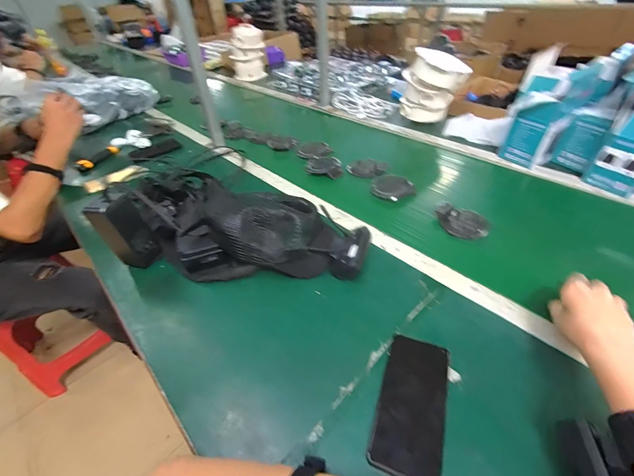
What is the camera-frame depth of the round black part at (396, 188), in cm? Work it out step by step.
Edge pixels: (371, 183), (415, 193)
Actual span across the line of sight ≈ 10.5 cm
Span in pixels = √((415 - 371)² + (193 - 183)²) = 45 px
Focal length ≈ 290 px
Depth = focal length × actual span / span in pixels = 290 × 10.5 / 45 = 67.7 cm
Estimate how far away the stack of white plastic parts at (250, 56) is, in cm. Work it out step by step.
Edge pixels: (244, 23), (249, 82)
Actual span across the line of sight ≈ 28.3 cm
Span in pixels = √((249 - 244)² + (82 - 23)²) = 59 px
Depth = focal length × actual span / span in pixels = 290 × 28.3 / 59 = 139.1 cm
